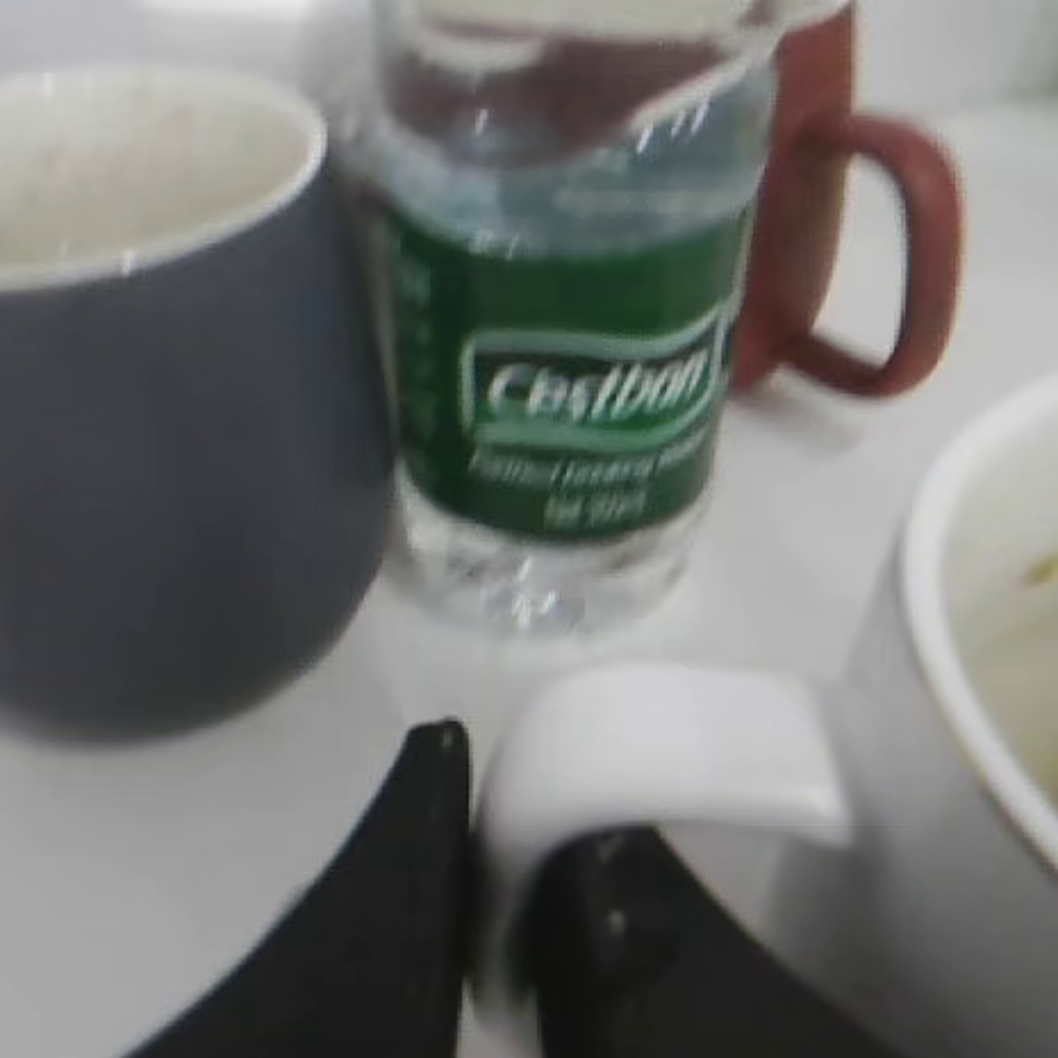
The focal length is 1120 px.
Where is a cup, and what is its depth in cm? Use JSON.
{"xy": [988, 802], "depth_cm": 7.0}
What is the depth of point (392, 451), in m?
0.200
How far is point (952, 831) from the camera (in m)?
0.074
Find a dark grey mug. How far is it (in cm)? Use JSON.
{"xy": [69, 290], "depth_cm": 13.9}
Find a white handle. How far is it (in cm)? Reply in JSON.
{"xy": [629, 745], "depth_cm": 8.9}
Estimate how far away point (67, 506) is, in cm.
15.4
